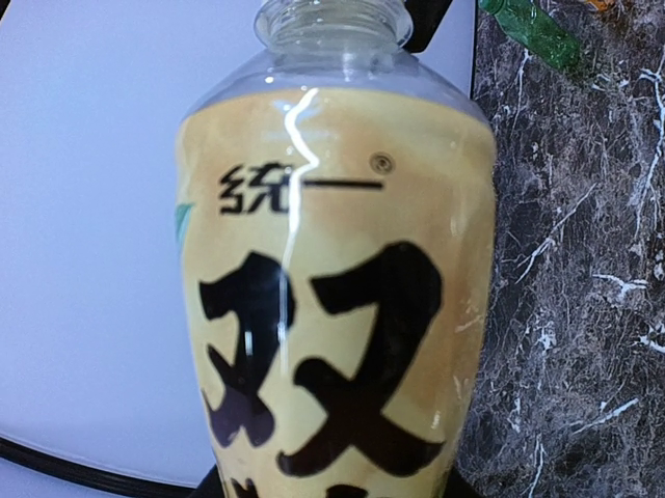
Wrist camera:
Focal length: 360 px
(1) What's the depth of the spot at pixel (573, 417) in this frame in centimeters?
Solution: 28.9
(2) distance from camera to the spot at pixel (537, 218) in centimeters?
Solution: 41.0
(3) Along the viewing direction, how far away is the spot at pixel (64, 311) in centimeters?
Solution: 47.0
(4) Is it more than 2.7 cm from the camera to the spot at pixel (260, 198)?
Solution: Yes.
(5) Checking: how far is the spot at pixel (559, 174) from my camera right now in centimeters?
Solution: 38.1
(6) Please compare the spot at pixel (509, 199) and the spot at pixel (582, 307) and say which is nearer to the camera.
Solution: spot at pixel (582, 307)
